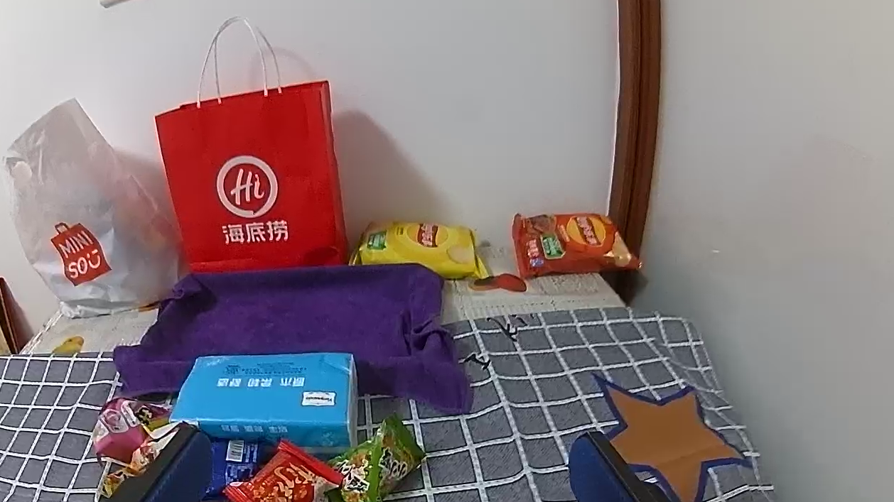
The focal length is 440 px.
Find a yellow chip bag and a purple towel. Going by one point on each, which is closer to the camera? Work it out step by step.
Yellow chip bag: pixel (418, 246), depth ≈ 61.0 cm
Purple towel: pixel (305, 317), depth ≈ 53.6 cm
Depths: 53.6 < 61.0
Answer: purple towel
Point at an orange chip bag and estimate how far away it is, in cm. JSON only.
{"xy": [571, 246], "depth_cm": 61.0}
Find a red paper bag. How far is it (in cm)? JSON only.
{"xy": [251, 175], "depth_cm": 52.0}
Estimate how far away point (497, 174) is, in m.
0.660
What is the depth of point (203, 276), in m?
0.580
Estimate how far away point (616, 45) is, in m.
0.545
